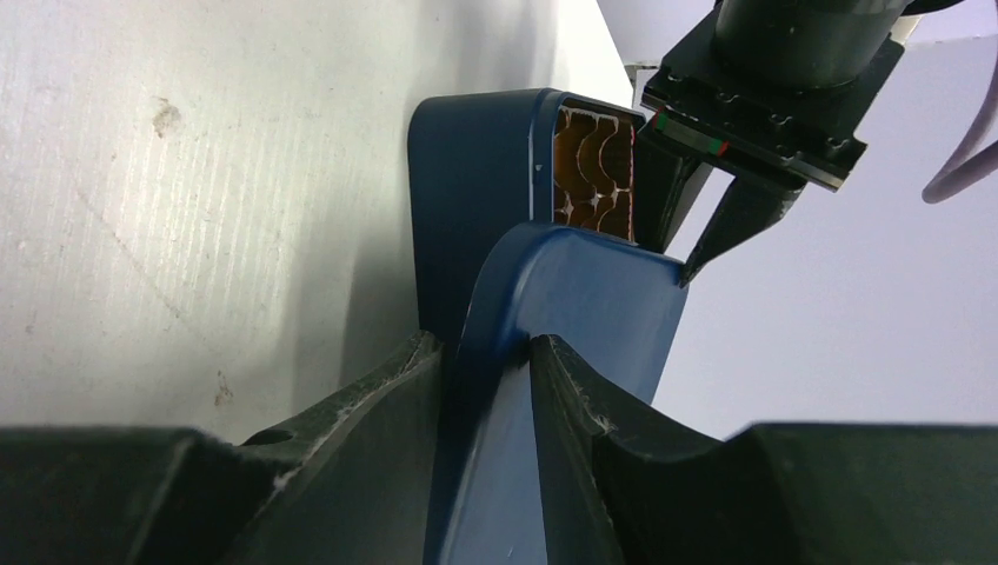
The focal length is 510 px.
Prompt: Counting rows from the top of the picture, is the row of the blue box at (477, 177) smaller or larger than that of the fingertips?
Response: smaller

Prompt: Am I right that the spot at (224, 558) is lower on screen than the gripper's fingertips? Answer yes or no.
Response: yes

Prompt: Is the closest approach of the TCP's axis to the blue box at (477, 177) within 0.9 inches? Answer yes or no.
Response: yes

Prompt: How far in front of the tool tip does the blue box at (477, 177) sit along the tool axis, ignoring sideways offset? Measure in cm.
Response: ~6.6 centimetres

